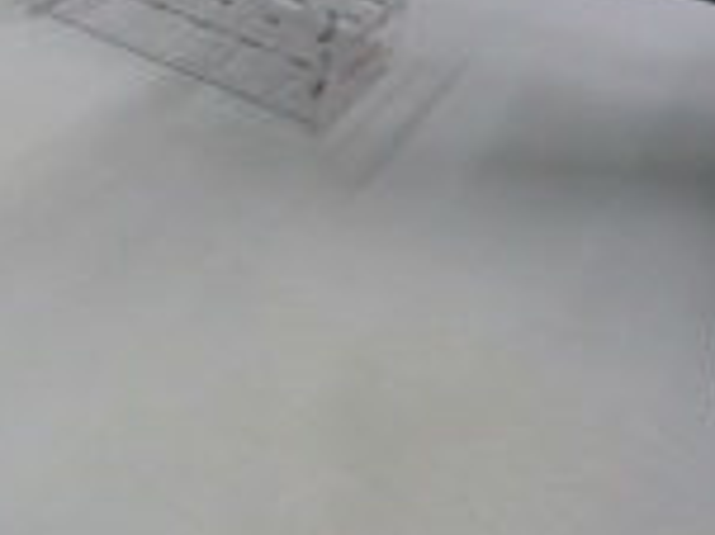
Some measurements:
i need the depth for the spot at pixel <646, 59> 52.6 cm.
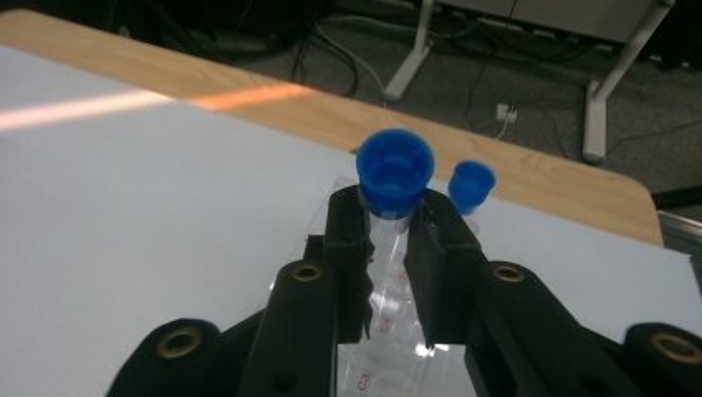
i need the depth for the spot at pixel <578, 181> 33.2 cm.
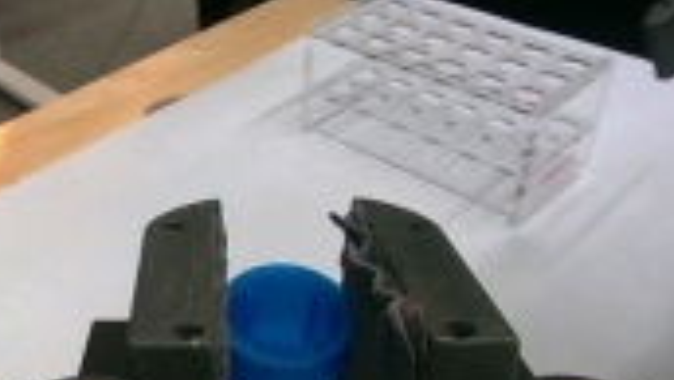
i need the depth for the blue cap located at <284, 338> 9.3 cm.
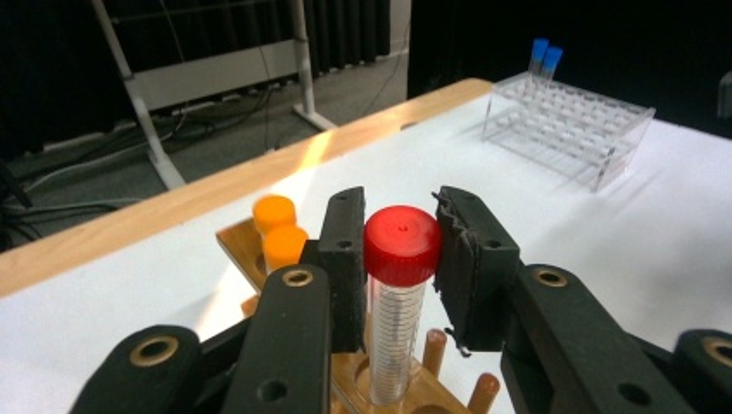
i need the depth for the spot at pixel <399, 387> 13.9 cm.
